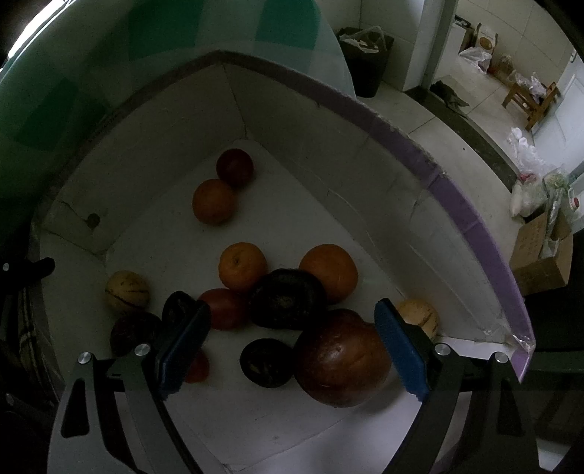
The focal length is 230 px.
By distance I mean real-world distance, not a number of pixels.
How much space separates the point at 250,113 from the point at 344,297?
0.190 m

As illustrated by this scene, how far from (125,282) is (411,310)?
0.240m

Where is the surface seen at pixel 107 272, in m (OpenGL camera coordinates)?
(-0.224, -0.042, -0.207)

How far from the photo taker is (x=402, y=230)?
0.436 feet

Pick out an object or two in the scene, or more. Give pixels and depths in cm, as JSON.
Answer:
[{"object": "white box", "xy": [478, 219], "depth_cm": 7.6}, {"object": "small dark fruit", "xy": [266, 363], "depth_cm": 14.6}, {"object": "dark avocado-like fruit", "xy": [289, 298], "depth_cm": 14.6}, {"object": "large reddish-brown fruit", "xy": [342, 358], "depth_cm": 11.4}]

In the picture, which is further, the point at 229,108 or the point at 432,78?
the point at 432,78

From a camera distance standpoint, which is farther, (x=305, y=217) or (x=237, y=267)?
(x=305, y=217)

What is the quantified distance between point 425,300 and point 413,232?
0.060 metres

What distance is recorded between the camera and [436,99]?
2.890ft

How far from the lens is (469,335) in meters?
0.106

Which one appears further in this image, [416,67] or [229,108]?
[416,67]

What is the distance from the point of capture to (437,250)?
0.110 m

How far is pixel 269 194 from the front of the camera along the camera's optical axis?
221mm

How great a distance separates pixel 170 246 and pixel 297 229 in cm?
13.1

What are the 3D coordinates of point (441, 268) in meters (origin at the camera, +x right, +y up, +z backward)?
(0.087, -0.018, -0.113)

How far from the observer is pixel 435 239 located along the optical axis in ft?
0.355

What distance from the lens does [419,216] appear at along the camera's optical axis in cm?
11.1

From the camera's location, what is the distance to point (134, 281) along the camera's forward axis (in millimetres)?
175
